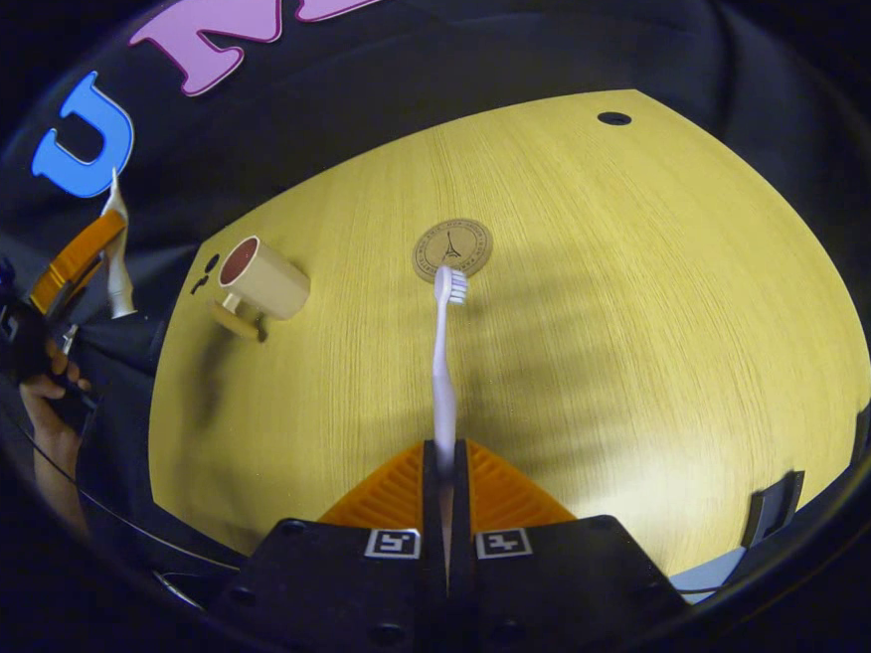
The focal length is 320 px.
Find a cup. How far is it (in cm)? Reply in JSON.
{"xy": [264, 283], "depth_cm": 32.3}
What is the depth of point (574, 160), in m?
0.350
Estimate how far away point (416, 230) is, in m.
0.376
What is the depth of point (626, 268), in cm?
25.4
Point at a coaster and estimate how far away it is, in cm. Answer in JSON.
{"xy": [453, 248], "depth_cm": 33.5}
